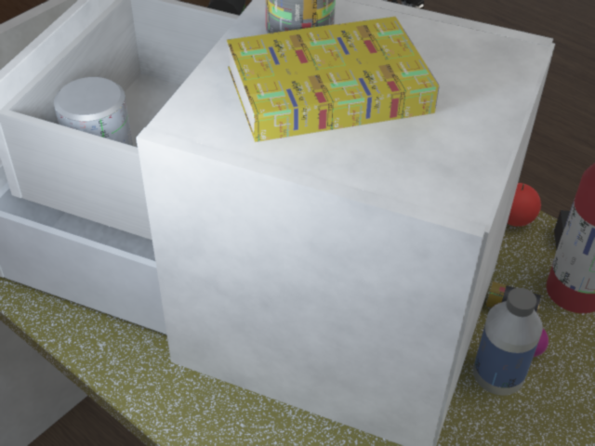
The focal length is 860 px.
i need the depth for the bottle at pixel (508, 344)
(Unit: centimeters) A rough figure will do. Say it as you would aloud. -> ninety-four centimetres
i need the depth for the spot at (51, 158)
(Unit: centimeters) A rough figure will do. Say it as you would aloud. -> eighty-nine centimetres
i need the depth for the book at pixel (330, 78)
(Unit: centimeters) A rough figure will do. Say it as you would aloud. -> seventy-nine centimetres
